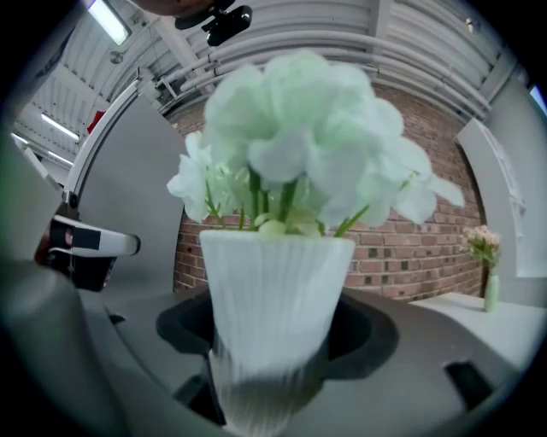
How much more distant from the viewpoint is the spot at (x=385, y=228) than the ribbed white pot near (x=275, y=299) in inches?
17 inches
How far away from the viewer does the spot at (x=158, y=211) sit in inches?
19 inches
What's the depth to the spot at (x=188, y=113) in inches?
41 inches
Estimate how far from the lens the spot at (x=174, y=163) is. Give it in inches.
21 inches
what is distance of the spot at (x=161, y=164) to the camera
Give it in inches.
18 inches
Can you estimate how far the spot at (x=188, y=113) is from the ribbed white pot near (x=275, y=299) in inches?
72 inches
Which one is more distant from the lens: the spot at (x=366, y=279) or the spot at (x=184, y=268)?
The spot at (x=184, y=268)
